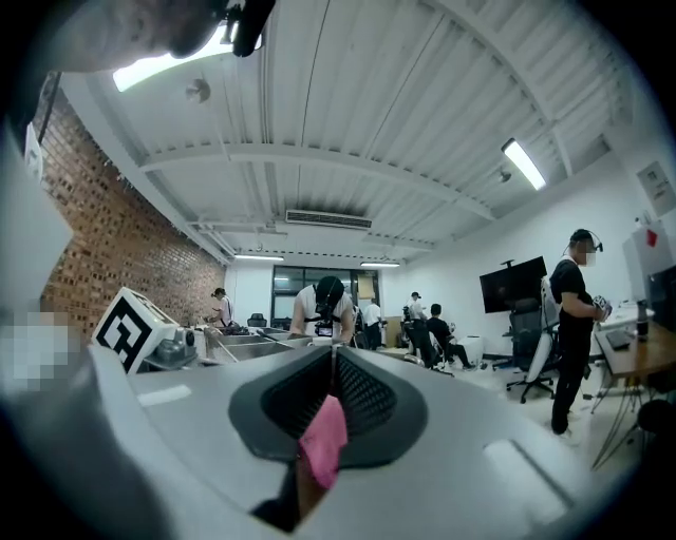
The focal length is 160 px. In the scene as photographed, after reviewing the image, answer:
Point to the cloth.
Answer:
(324,442)

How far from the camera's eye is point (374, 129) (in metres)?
1.44

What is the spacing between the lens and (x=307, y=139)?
5.139ft

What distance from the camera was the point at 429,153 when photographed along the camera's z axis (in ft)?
5.43

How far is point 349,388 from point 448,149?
2549 mm

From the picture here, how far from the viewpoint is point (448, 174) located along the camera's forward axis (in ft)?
6.22

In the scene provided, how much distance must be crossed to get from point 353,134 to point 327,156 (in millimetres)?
389

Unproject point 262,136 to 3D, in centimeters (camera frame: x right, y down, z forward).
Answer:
(-87.9, -148.1, 147.1)

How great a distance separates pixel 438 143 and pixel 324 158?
1433 millimetres

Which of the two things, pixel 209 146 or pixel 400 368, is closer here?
pixel 400 368

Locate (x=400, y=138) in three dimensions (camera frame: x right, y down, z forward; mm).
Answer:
(739, -1474, 1533)

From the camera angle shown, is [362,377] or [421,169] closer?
[362,377]

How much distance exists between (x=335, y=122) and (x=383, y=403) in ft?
6.77

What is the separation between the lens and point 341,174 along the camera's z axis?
2004 mm

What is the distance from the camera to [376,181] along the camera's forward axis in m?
2.12

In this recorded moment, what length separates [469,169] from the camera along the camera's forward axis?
68.29 inches

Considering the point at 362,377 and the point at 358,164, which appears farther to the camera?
the point at 358,164

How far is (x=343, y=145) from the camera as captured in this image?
1636mm
